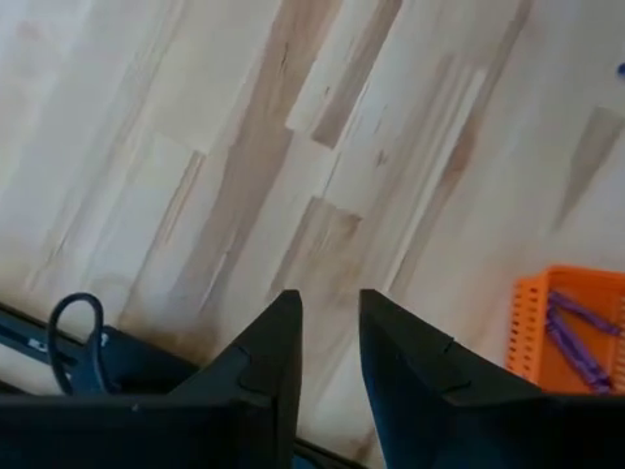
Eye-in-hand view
The image puts point (x=220, y=98) at a depth of 33.4 cm.
The camera depth at point (x=220, y=108) is 33.4 cm.
A string stretched from point (x=113, y=245) to point (x=220, y=98) would measure 14.4 cm.
The camera depth at point (x=151, y=46) is 33.0 cm.
The depth of point (x=113, y=245) is 32.6 cm.
